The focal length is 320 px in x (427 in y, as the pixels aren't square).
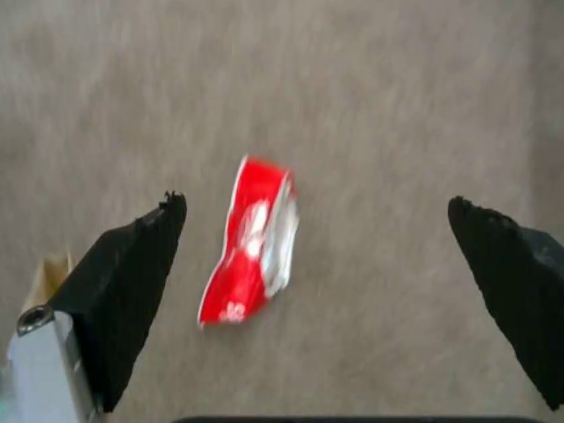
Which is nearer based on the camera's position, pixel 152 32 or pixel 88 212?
pixel 88 212

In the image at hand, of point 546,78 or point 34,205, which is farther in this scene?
point 546,78

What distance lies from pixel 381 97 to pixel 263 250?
0.279 meters

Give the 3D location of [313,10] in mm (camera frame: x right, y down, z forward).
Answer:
(54, -259, 547)

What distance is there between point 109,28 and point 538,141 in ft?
2.211

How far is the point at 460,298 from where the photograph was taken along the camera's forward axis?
1.271 ft

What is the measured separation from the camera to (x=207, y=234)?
0.399m

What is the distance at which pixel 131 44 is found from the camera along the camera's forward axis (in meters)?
0.497

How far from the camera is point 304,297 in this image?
37.9cm

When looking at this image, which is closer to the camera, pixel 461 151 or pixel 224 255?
pixel 224 255

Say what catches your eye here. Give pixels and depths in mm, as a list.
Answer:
- red snack packet (253,250): 348 mm

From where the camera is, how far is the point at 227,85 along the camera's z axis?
0.480 meters

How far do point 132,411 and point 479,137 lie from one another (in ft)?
1.729

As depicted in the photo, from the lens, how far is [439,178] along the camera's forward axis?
445mm

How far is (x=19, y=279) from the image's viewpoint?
1.209ft

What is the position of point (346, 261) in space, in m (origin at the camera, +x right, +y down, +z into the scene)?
(0.079, 0.047, 0.396)

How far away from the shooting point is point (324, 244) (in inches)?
15.87

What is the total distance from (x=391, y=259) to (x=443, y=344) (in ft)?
0.304
